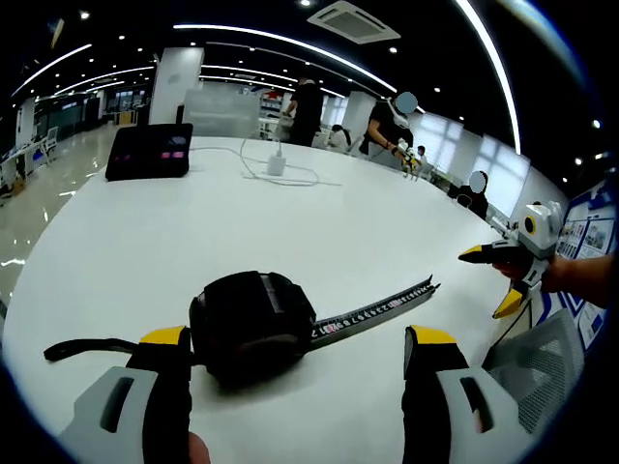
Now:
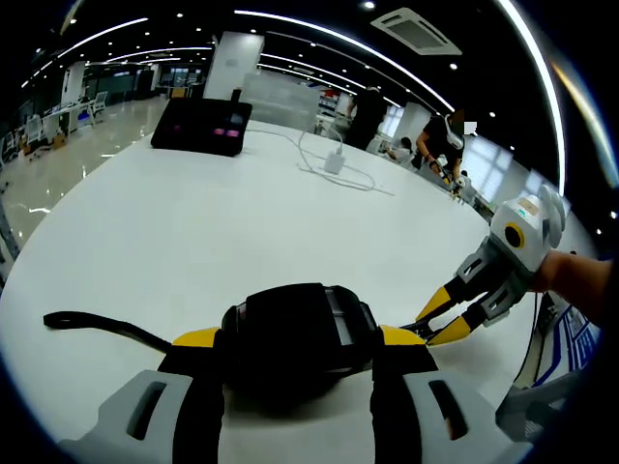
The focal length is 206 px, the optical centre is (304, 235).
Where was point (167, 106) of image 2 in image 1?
[116, 137]
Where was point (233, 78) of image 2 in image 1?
[177, 94]
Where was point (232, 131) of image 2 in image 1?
[178, 153]
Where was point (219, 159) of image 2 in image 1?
[168, 182]
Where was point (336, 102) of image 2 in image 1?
[280, 103]
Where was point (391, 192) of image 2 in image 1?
[337, 183]
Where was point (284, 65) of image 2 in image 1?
[226, 73]
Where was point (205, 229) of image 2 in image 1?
[165, 249]
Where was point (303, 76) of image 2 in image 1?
[245, 82]
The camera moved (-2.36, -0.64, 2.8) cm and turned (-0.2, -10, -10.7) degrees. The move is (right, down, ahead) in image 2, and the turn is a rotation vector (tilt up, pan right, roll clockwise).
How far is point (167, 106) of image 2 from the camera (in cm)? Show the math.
In image 1: (116, 137)
Lens distortion: too large to triangulate
Estimated depth ≈ 35.3 cm
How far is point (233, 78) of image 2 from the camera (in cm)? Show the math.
In image 1: (177, 94)
Lens distortion: too large to triangulate
Estimated depth ≈ 309.9 cm
